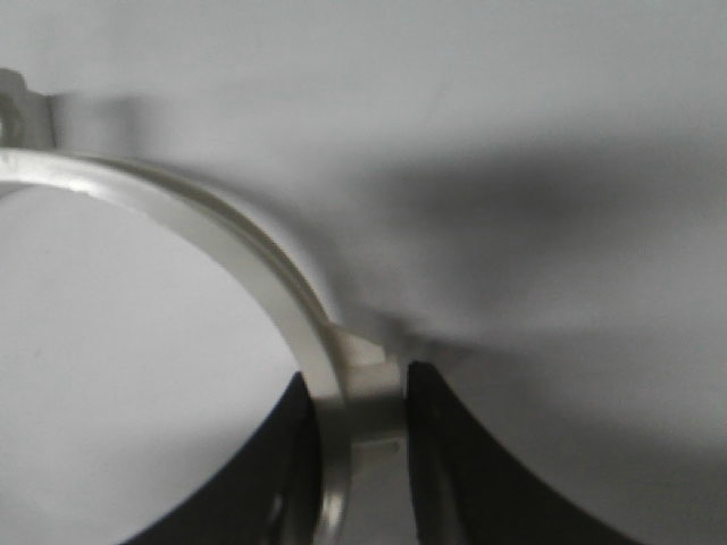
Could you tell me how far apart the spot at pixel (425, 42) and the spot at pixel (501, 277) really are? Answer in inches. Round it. About 2 in.
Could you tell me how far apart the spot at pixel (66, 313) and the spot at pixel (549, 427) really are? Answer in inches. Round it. About 5 in.
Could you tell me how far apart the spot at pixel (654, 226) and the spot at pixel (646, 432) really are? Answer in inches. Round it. About 2 in.
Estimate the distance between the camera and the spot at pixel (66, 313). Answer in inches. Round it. The depth is 5 in.
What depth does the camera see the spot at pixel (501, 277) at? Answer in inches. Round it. Maybe 5 in.
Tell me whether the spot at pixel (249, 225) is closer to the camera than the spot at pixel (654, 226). yes
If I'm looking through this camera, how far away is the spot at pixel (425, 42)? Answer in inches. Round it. It's roughly 5 in from the lens.
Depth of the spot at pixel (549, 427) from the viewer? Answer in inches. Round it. Depth: 5 in.
